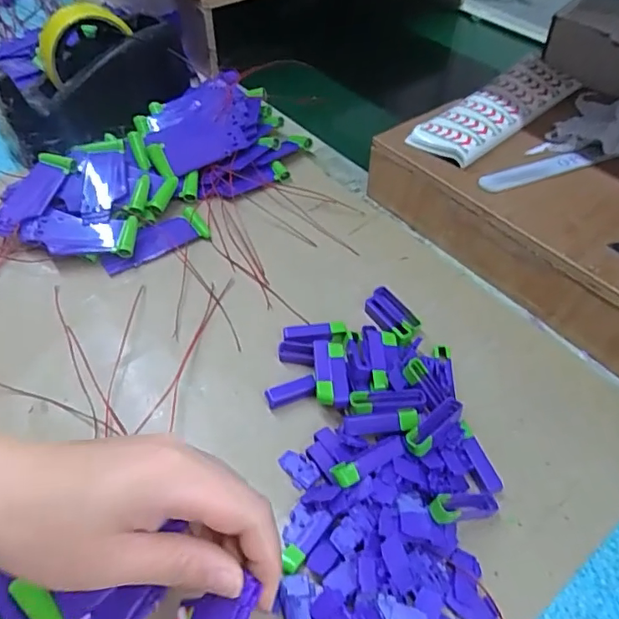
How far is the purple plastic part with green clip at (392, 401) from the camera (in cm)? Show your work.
Edges: (349, 403), (426, 399)
Physical span ≈ 4.8 cm
Span in the image = √((426 - 349)² + (403 - 399)²) = 77 px
Focal length ≈ 520 px
Depth = focal length × physical span / span in the image = 520 × 4.8 / 77 = 32.4 cm
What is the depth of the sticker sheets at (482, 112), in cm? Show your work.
Edges: (405, 142), (580, 83)
Physical span ≈ 16.2 cm
Span in the image = √((580 - 405)² + (142 - 83)²) = 185 px
Depth = focal length × physical span / span in the image = 520 × 16.2 / 185 = 45.5 cm
